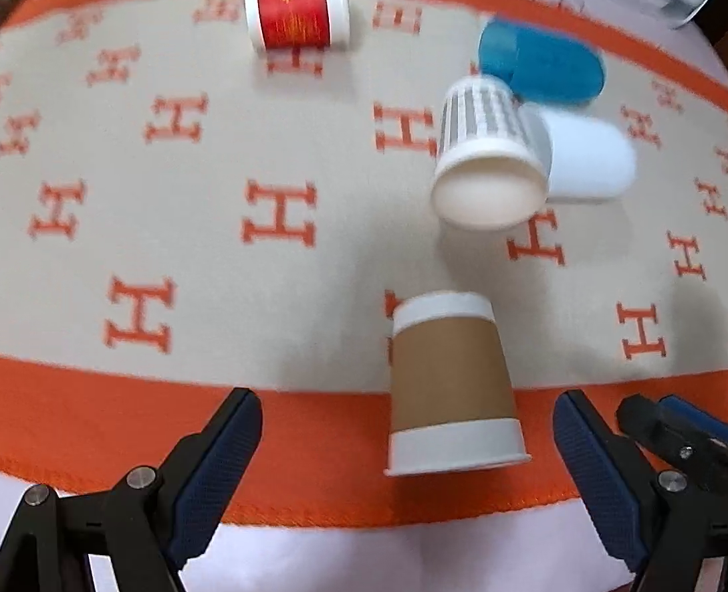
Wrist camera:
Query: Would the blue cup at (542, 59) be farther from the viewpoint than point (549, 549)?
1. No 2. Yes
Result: 2.
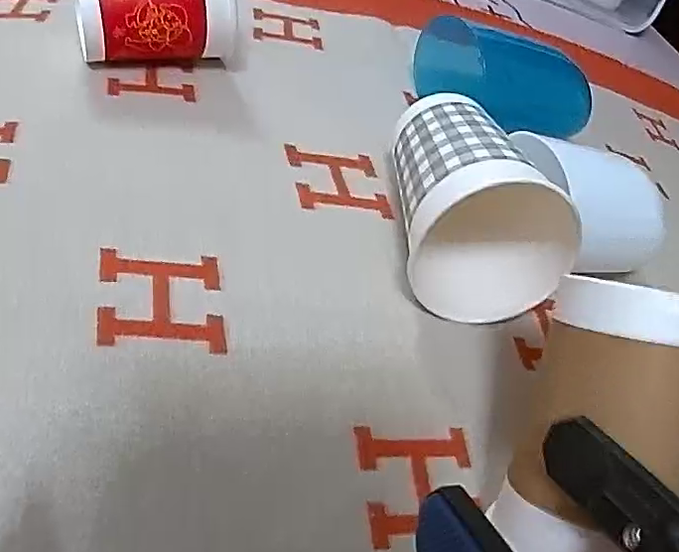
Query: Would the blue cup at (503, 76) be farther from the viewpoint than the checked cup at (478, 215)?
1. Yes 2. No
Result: 1.
